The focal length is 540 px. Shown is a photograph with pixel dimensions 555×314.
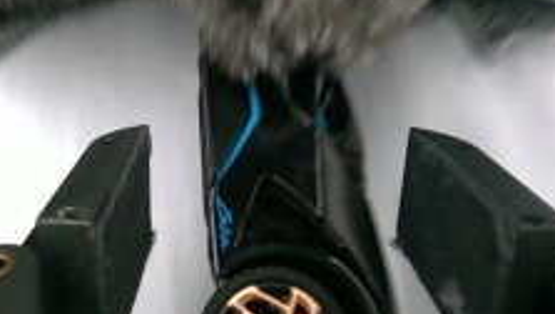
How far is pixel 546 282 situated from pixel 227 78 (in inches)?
2.00

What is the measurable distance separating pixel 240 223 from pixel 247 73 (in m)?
0.025

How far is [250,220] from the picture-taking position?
0.084 metres

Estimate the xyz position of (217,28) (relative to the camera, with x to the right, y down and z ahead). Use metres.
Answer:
(-0.010, -0.021, 0.088)

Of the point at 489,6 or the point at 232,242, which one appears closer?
the point at 232,242

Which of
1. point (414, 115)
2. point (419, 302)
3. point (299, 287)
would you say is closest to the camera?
point (299, 287)

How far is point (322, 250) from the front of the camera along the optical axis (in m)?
0.082

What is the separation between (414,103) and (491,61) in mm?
32

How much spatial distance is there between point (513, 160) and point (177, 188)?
0.322 ft

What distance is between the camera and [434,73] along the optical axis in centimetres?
17.8

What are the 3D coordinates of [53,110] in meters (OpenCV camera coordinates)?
(-0.070, -0.014, 0.163)

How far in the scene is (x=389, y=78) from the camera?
0.580 ft

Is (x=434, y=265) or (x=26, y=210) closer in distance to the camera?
(x=434, y=265)

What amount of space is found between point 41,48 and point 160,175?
64 mm

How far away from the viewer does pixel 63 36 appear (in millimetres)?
176

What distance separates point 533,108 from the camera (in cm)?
17.4

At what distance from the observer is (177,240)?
0.484 feet

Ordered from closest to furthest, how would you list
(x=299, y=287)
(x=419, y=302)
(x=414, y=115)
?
1. (x=299, y=287)
2. (x=419, y=302)
3. (x=414, y=115)

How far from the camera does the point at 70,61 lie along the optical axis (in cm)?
17.1

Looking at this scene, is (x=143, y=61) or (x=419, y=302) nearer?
(x=419, y=302)

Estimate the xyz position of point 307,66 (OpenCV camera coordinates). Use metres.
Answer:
(0.005, -0.015, 0.092)

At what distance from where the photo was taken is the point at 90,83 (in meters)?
0.168

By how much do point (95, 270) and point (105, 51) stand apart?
12.6 centimetres
